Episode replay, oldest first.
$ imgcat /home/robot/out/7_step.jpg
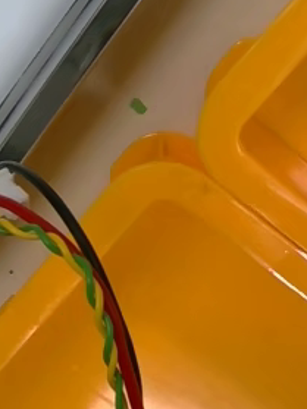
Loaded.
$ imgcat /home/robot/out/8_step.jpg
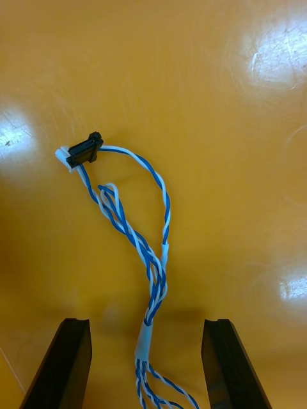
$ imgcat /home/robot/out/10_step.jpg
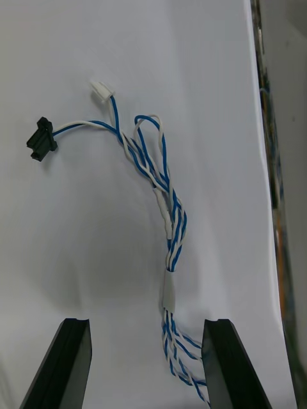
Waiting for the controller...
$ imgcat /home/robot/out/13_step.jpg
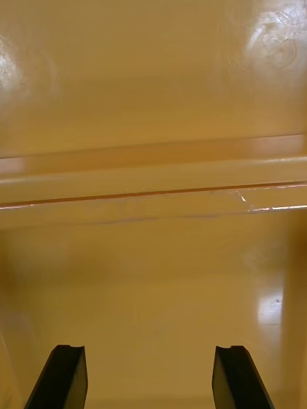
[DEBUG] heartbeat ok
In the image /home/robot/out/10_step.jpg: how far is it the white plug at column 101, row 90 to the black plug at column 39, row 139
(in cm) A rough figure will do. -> 3
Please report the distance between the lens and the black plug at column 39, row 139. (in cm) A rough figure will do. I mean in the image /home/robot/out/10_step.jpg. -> 9
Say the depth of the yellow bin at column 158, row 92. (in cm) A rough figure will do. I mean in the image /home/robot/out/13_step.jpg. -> 21
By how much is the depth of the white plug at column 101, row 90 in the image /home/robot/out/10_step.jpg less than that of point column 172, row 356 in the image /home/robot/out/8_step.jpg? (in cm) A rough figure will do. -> 3
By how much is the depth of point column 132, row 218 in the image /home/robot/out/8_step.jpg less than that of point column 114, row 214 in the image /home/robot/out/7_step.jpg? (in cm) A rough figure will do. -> 12
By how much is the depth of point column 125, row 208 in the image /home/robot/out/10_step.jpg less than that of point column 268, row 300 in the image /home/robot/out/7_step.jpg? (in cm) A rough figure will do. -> 20
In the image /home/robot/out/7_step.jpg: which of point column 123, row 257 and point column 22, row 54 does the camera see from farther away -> point column 123, row 257
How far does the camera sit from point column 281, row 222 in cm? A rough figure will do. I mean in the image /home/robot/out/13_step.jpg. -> 24
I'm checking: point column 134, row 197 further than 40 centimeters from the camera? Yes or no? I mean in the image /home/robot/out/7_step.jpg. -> No
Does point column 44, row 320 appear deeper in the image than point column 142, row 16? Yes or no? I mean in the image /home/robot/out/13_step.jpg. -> Yes
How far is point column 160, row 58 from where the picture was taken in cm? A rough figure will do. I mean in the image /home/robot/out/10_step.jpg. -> 9
